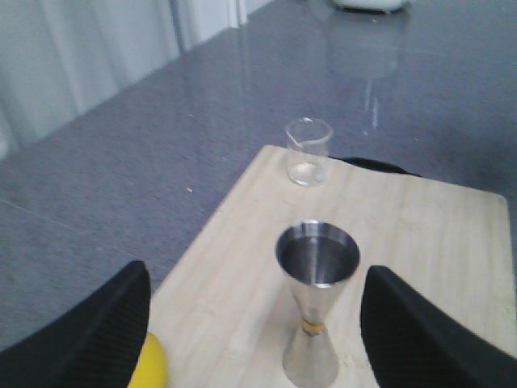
Query: Which is horizontally closer to the right edge of the image, the lemon at pixel <149, 375> or the jigger at pixel <317, 254>?
Result: the jigger
Query: Told to pick the object farther right in the photo, which should the robot choose: the jigger at pixel <317, 254> or the lemon at pixel <149, 375>?
Result: the jigger
Query: After mirroring the image left-to-right, which would appear higher, the jigger at pixel <317, 254> or the lemon at pixel <149, 375>?
Result: the jigger
